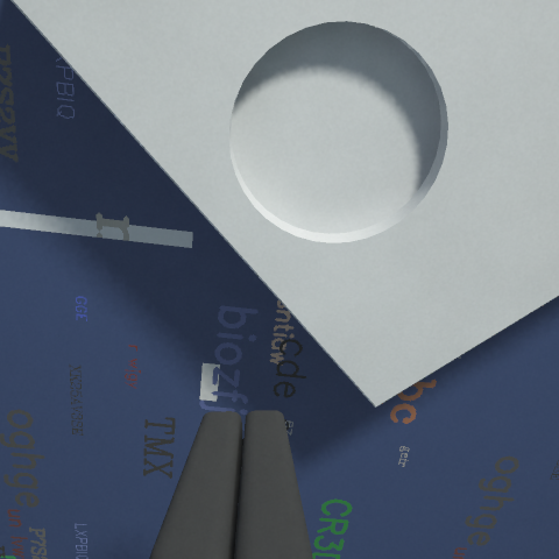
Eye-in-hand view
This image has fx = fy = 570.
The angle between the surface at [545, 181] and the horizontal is 0 deg.
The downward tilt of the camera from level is 65 deg.
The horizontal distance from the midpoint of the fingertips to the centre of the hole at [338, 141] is 5 cm.
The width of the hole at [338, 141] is 4 cm.
